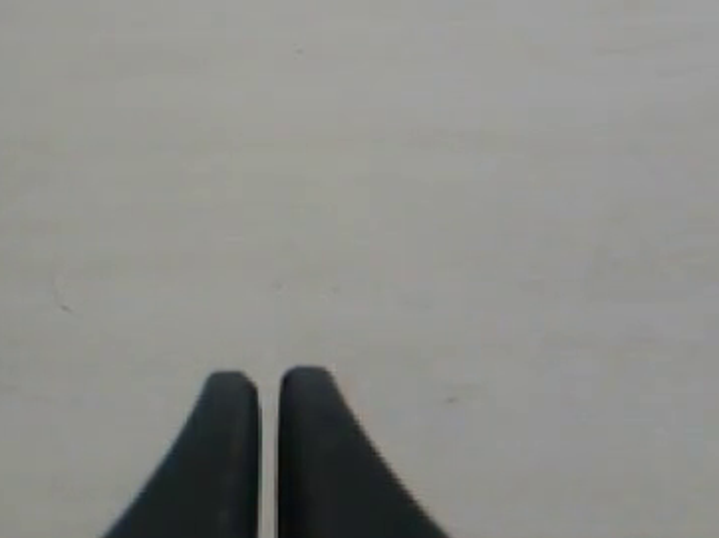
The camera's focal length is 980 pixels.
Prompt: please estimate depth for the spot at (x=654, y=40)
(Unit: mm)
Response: about 530 millimetres

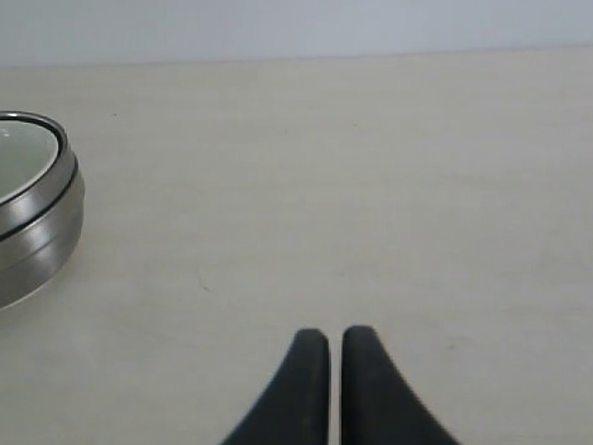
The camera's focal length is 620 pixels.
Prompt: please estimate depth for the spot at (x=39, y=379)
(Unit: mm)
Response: about 339 millimetres

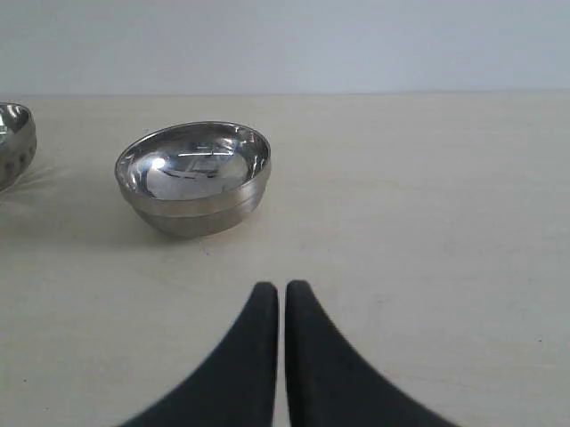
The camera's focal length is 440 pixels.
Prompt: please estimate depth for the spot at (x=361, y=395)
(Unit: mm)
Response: about 67 millimetres

